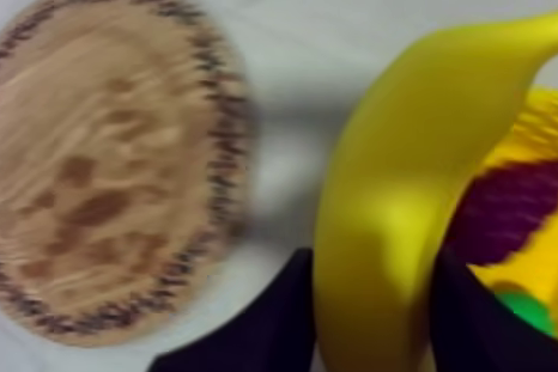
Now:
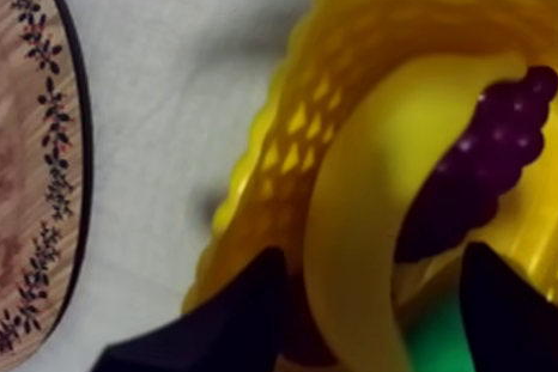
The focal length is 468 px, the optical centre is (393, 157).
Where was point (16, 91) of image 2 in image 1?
[184, 121]
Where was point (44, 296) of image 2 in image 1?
[185, 283]
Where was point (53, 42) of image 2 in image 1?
[228, 92]
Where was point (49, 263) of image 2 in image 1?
[197, 258]
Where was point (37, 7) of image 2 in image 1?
[214, 61]
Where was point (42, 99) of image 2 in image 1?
[212, 133]
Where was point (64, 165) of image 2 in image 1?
[227, 185]
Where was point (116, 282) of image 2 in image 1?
[250, 279]
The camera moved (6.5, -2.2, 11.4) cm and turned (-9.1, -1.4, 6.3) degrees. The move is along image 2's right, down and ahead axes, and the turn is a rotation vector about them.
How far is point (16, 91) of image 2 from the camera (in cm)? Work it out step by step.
In image 1: (184, 121)
Lens distortion: too large to triangulate
Estimated depth ≈ 19.8 cm
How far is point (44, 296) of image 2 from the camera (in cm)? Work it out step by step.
In image 1: (185, 283)
Lens distortion: too large to triangulate
Estimated depth ≈ 20.2 cm
